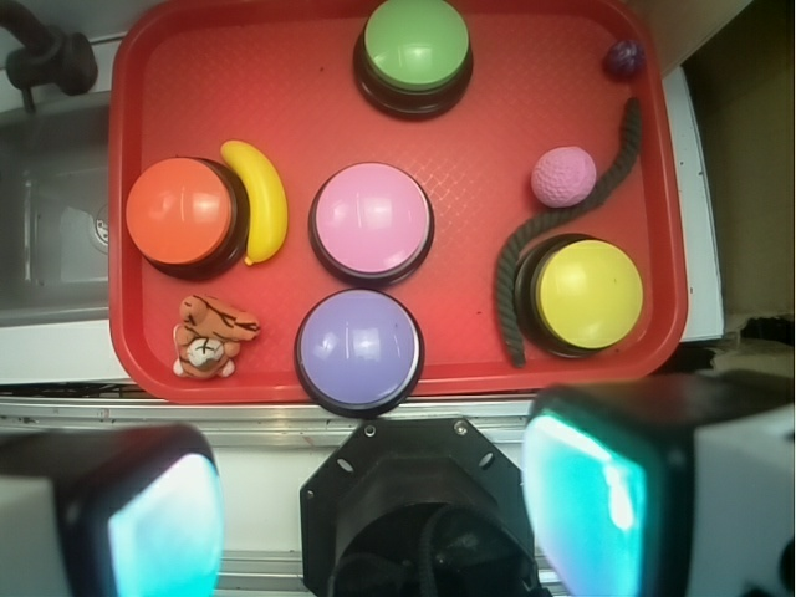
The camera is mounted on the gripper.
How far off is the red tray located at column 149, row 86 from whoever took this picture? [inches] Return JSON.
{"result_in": 11.8}

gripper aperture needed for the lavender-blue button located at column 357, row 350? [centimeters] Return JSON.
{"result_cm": 7.8}

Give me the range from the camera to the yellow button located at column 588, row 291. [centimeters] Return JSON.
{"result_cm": 25.7}

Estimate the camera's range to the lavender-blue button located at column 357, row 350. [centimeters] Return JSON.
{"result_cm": 25.4}

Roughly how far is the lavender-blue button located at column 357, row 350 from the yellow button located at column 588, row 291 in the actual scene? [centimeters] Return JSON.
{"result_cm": 15.1}

